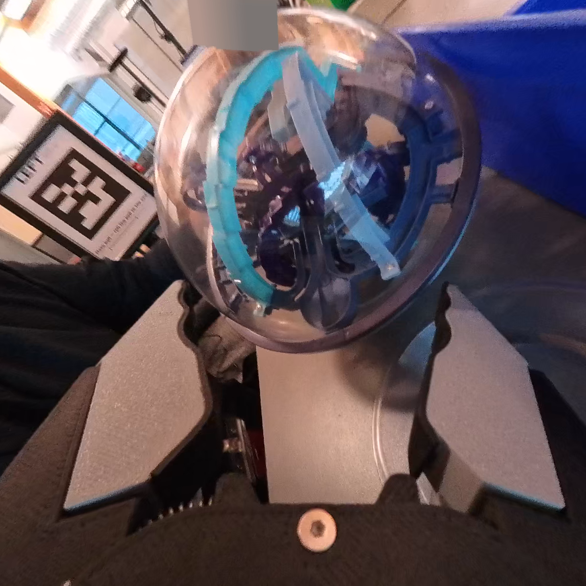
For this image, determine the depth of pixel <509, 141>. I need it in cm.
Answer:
Somewhere near 16 cm.
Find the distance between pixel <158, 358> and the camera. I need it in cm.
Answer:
Depth: 9 cm.
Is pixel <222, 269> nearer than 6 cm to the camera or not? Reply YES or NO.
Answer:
NO
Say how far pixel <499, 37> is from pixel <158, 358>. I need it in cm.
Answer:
Somewhere around 14 cm.
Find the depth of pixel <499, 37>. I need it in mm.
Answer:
Maybe 103 mm.
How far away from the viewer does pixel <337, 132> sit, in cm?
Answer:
Close to 11 cm.
